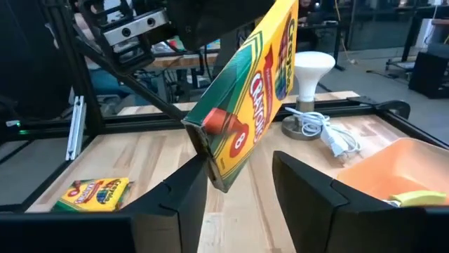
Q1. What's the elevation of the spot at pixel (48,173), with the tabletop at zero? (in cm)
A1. approximately 0.0 cm

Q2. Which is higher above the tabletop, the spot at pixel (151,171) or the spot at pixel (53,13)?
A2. the spot at pixel (53,13)

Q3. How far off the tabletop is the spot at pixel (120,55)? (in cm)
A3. approximately 24.2 cm

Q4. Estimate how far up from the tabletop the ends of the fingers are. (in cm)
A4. approximately 20.2 cm

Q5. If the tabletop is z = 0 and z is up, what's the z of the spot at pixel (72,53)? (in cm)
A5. approximately 20.2 cm

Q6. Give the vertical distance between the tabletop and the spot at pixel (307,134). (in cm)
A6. approximately 1.6 cm

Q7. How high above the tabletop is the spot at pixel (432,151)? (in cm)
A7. approximately 5.9 cm

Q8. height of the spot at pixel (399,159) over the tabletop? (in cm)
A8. approximately 3.6 cm

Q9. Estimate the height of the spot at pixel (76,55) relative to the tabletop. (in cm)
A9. approximately 19.8 cm

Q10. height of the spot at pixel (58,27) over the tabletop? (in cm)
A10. approximately 25.6 cm

